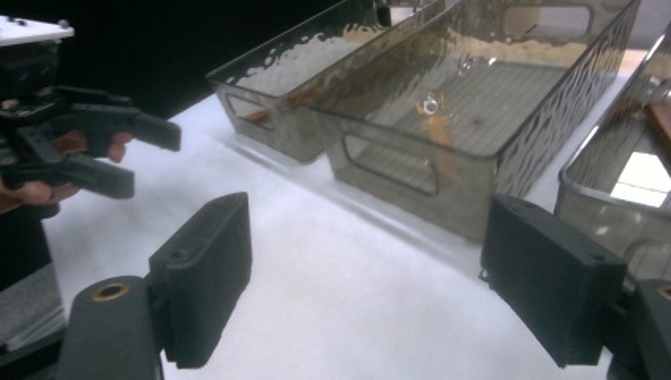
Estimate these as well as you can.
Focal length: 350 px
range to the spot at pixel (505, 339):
18.6cm
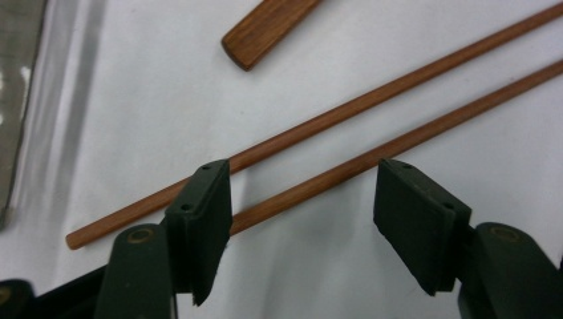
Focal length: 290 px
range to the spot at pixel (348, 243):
12.0cm
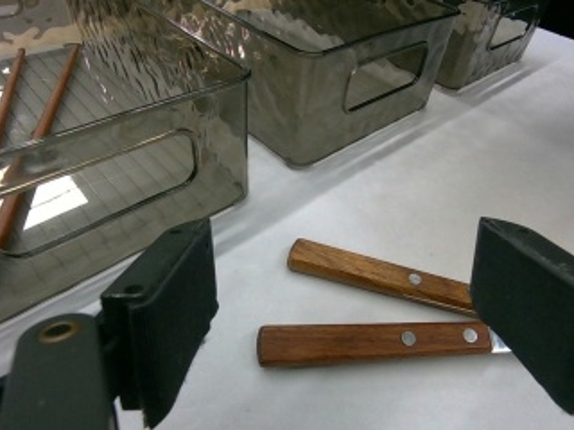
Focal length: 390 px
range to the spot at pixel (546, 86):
37.0cm
